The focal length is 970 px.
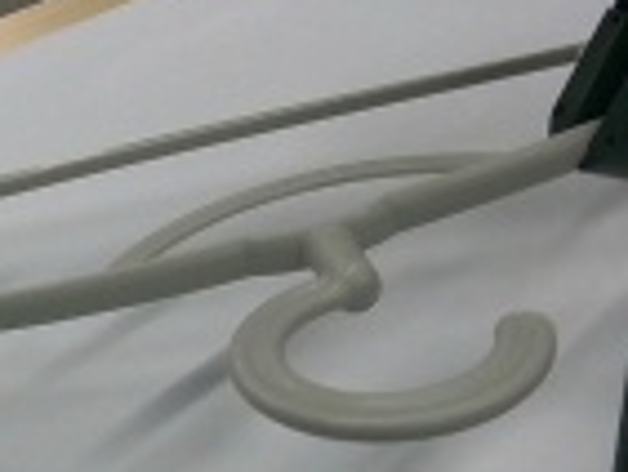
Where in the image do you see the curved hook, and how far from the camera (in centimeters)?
(394, 416), 19.3 centimeters

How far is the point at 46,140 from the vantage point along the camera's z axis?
41.9 cm

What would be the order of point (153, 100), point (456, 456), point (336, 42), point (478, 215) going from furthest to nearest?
1. point (336, 42)
2. point (153, 100)
3. point (478, 215)
4. point (456, 456)

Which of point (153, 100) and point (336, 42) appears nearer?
point (153, 100)

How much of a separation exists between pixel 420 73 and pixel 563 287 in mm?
169

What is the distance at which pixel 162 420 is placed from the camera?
271 mm

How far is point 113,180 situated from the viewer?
38.7cm

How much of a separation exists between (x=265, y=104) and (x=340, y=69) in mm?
49

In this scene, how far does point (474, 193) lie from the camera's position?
25.4cm

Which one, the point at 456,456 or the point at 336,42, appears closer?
the point at 456,456

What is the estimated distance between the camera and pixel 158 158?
382mm

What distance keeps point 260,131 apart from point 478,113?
0.094m

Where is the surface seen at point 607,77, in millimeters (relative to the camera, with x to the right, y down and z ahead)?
(78, -41, 272)

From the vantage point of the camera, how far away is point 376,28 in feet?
1.663

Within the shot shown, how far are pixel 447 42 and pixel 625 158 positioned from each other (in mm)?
237

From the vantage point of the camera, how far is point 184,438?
26.5cm

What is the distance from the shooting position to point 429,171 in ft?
1.204

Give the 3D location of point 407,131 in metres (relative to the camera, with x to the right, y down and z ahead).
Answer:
(0.038, -0.043, 0.414)
